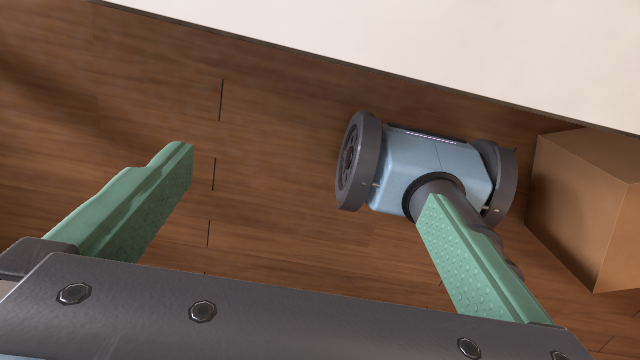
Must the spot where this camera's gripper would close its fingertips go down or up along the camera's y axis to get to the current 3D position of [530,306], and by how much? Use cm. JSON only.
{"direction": "down", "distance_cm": 3.4}

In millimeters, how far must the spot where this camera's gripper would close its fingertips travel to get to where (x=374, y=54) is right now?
355

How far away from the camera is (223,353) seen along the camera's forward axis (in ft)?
0.16

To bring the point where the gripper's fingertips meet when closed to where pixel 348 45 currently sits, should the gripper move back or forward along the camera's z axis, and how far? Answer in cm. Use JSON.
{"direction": "forward", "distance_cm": 29.0}

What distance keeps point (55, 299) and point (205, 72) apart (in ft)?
4.07

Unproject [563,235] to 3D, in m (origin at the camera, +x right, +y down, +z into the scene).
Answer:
(0.943, 0.215, 1.242)

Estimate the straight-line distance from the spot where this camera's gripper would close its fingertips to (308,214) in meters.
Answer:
1.31

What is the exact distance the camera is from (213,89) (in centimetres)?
118.9

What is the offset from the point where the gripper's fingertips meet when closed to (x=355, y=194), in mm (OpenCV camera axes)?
(114, 42, 851)

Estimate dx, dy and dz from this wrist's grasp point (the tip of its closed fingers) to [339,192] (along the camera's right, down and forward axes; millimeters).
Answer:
(73, 41, 994)

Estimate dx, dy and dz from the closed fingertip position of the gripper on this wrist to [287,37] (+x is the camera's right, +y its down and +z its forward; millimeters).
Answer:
(-41, -197, 283)

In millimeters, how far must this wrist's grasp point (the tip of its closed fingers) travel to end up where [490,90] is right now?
434

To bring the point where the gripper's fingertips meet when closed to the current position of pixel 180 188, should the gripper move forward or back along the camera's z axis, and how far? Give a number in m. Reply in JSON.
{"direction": "back", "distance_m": 0.022}

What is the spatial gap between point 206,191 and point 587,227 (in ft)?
4.76

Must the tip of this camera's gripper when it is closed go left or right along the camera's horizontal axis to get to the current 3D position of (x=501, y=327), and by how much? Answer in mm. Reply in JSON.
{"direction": "right", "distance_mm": 42}

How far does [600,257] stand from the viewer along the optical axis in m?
1.07

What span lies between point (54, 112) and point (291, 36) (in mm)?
1245

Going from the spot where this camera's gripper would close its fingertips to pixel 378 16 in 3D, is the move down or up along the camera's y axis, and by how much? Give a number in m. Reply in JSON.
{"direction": "up", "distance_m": 0.221}

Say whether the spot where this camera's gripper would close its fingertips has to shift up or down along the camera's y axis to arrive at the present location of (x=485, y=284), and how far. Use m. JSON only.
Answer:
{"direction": "down", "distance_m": 0.031}

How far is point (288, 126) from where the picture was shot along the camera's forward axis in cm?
126.2
